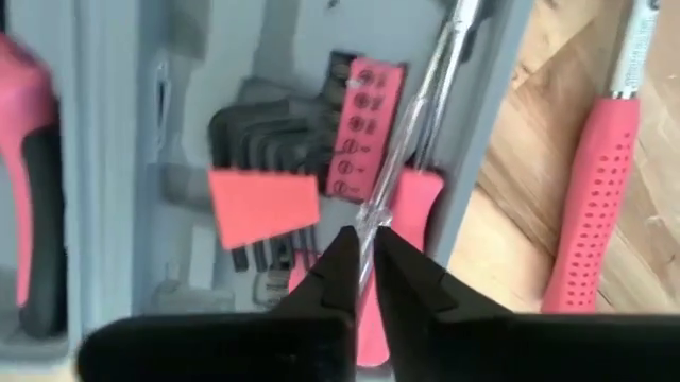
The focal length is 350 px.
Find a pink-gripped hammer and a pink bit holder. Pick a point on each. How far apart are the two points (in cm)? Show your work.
Pink-gripped hammer: at (590, 191), depth ≈ 14.1 cm
Pink bit holder: at (360, 132), depth ≈ 12.8 cm
Difference in the image plane ≈ 9.8 cm
Depth difference = 14.1 - 12.8 = 1.3 cm
Total distance = √(difference in the image plane² + depth difference²) = √(9.8² + 1.3²) = 9.9 cm
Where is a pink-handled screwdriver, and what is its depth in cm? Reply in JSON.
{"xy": [415, 200], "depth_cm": 12.8}
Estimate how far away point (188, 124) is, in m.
0.128
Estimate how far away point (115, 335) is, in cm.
3.5
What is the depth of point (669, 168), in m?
0.157
